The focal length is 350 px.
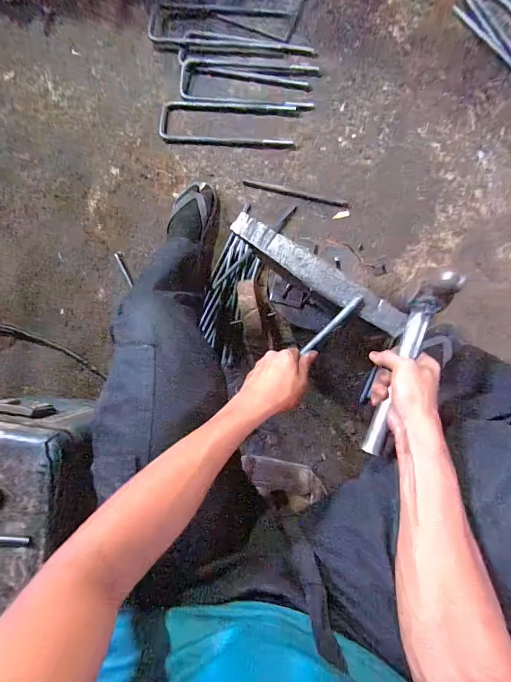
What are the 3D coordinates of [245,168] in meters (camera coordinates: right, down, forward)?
(-0.026, -0.460, 0.934)

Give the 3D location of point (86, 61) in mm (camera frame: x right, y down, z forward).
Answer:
(-487, -805, 1007)

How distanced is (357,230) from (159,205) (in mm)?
532

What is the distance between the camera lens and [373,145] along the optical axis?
92.0cm

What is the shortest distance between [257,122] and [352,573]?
3.361ft

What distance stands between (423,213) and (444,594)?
0.849m

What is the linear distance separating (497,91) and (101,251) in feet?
3.686

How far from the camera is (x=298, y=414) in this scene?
89.4 cm

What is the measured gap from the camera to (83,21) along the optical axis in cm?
101.3

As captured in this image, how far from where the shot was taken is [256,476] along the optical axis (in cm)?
79.2

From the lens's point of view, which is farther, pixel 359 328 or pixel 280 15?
pixel 280 15

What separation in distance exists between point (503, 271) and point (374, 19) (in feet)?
2.492

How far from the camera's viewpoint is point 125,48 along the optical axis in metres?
0.994

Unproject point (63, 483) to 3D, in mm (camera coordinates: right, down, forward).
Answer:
(-303, 224, 550)

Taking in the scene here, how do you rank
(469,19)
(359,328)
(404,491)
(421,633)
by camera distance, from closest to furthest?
(421,633) → (404,491) → (359,328) → (469,19)

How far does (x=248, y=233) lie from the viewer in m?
0.549

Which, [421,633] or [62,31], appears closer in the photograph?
[421,633]

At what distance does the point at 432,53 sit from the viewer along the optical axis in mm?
943

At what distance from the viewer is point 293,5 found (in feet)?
3.099

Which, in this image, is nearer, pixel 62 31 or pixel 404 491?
pixel 404 491

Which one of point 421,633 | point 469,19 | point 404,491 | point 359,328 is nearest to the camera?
point 421,633

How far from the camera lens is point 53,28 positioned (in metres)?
1.017

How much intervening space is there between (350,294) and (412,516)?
0.301 m
